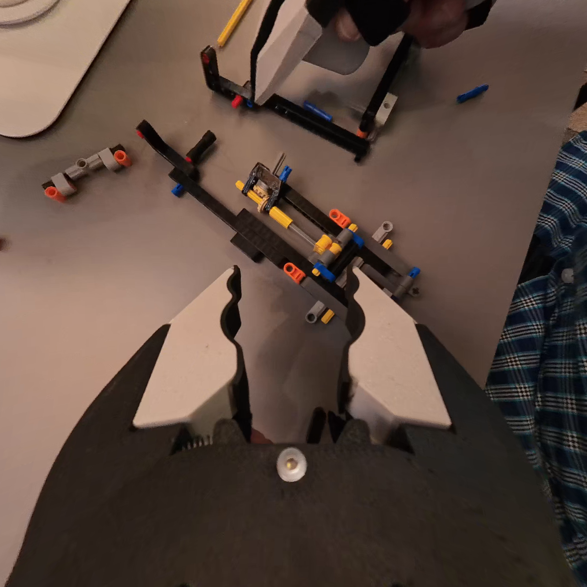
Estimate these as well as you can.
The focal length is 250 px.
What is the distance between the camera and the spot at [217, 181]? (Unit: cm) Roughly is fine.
The spot at [217, 181] sits about 18 centimetres away.
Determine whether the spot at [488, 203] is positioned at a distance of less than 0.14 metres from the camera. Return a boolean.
False
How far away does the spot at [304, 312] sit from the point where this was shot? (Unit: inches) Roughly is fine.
That's 7 inches.
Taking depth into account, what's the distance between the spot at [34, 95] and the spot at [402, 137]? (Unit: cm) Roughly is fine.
roughly 27 centimetres
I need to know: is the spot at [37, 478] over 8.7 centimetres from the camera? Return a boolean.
True
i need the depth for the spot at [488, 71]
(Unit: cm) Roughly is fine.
The depth is 20 centimetres.
